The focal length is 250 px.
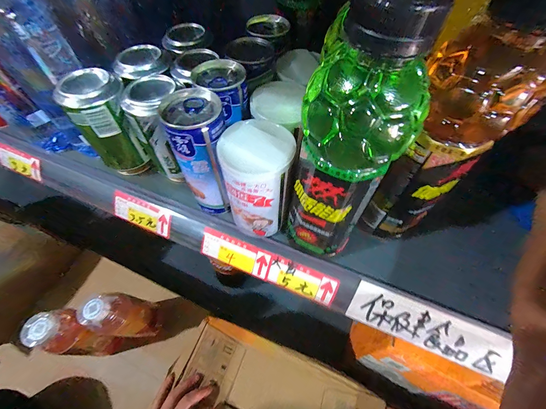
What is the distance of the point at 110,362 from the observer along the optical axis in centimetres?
60.7

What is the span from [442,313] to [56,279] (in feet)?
2.314

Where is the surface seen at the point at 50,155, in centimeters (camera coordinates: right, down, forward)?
(-32.5, -7.2, 36.3)

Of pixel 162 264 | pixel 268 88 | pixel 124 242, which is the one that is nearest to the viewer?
pixel 268 88

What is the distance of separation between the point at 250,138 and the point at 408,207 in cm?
16.0

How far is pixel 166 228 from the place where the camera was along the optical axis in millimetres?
315

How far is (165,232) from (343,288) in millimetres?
226

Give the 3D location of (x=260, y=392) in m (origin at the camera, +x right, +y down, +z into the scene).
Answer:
(-0.020, 0.319, 0.420)

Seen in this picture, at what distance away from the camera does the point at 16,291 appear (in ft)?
1.602

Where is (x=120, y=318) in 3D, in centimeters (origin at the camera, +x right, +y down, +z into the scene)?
(-24.5, 18.3, 39.8)

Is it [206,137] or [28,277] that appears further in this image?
[28,277]

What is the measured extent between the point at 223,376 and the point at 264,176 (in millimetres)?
396

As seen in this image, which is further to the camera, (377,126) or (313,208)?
(313,208)

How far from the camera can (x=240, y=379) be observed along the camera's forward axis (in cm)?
42.4

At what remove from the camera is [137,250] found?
2.157 feet

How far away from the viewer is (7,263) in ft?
1.583

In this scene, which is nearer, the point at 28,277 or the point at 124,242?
the point at 28,277

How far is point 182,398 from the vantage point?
14.90 inches

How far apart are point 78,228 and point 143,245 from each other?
14.8cm

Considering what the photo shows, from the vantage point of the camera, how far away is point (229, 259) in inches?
11.78

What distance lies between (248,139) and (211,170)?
0.166 ft

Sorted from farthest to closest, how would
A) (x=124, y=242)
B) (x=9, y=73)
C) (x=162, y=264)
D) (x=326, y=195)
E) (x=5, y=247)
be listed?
1. (x=162, y=264)
2. (x=124, y=242)
3. (x=5, y=247)
4. (x=9, y=73)
5. (x=326, y=195)

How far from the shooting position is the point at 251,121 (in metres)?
0.222
